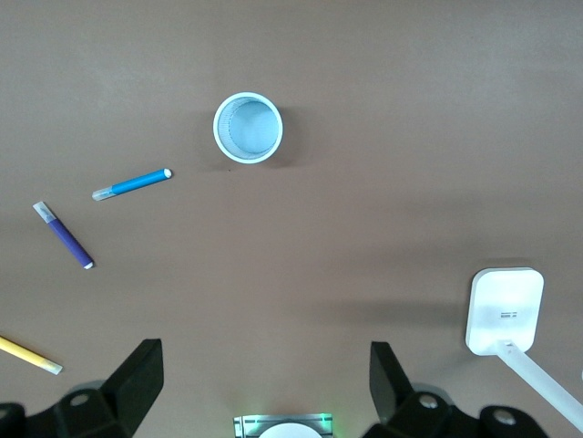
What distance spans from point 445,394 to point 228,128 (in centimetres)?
64.5

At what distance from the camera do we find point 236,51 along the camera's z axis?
52.2cm

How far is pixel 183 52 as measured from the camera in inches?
20.53

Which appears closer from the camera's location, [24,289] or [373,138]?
[373,138]

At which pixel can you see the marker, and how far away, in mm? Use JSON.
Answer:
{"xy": [132, 182], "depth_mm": 565}

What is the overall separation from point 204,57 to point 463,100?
1.315 feet

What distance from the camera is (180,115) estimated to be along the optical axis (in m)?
0.545

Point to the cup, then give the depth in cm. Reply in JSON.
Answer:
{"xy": [248, 128], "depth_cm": 54.9}

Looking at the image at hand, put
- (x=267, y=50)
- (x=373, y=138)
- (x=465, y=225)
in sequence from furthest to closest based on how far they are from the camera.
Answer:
(x=465, y=225)
(x=373, y=138)
(x=267, y=50)

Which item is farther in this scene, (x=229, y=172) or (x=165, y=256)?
(x=165, y=256)

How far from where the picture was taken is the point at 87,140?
55.5 centimetres

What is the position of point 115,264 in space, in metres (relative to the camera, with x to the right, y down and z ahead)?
(-0.311, 0.076, 0.611)

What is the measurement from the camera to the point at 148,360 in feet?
0.440

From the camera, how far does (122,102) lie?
1.772 feet

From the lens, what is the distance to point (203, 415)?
698 millimetres

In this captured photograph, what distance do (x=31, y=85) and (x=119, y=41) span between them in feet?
0.508

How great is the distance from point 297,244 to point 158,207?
0.240m

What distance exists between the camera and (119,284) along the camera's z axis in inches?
24.43

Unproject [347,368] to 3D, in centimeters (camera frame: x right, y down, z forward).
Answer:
(10.3, 28.2, 67.0)
